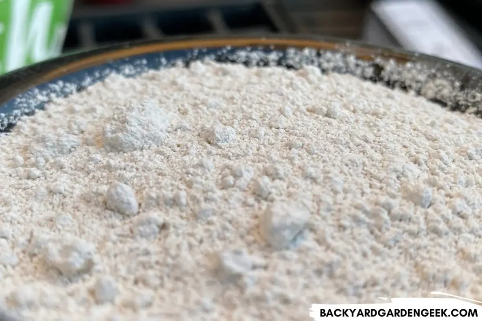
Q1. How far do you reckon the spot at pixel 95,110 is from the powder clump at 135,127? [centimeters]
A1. 2.0

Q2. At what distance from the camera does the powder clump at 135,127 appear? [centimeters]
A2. 16.4

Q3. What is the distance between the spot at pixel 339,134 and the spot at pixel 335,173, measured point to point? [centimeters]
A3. 1.4

